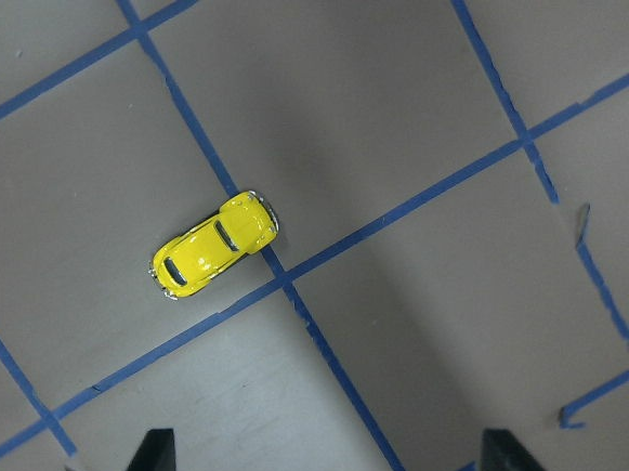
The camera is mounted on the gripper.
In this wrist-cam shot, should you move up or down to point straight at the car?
Up.

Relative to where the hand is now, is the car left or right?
Left.

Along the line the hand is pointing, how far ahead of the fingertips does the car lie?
24.0cm.

